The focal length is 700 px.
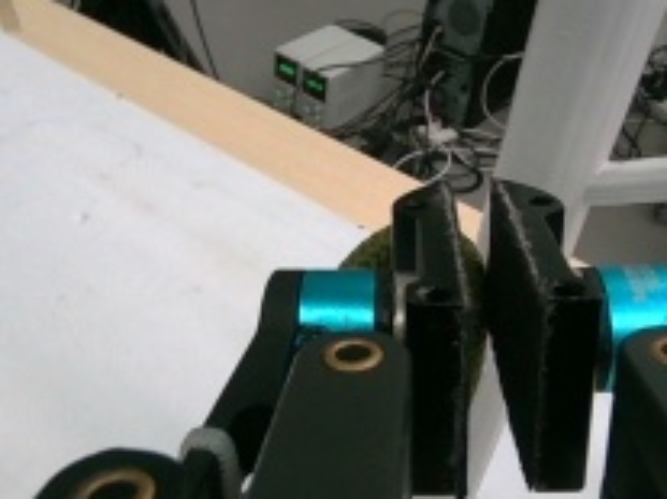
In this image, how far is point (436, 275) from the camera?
0.081 metres

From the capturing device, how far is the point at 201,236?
0.384 metres

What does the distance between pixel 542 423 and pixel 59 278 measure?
319 mm

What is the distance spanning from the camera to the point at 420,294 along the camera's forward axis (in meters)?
0.077

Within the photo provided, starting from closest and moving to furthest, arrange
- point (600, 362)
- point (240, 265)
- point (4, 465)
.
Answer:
1. point (600, 362)
2. point (4, 465)
3. point (240, 265)

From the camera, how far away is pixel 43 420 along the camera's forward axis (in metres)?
0.299

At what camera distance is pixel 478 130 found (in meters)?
1.660

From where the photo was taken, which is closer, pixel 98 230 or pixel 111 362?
pixel 111 362

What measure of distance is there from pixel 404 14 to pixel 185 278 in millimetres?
1878

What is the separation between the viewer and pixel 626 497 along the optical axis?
69 millimetres

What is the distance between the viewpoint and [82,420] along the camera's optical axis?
0.983ft

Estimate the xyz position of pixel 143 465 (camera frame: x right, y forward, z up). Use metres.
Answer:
(-0.015, 0.059, -0.017)

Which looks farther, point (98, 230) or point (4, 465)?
point (98, 230)

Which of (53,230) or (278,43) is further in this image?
(278,43)

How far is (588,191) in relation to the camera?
0.124 meters

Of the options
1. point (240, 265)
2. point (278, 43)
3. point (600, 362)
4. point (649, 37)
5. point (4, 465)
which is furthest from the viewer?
point (278, 43)

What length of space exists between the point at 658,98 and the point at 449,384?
1893mm

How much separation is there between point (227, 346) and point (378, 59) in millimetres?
1345

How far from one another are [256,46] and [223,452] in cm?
188.4

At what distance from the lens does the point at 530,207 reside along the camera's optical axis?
0.296 ft

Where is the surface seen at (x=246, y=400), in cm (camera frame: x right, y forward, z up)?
(-0.9, 7.4, -1.6)

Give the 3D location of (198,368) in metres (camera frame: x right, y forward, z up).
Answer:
(-0.059, 0.322, -0.053)
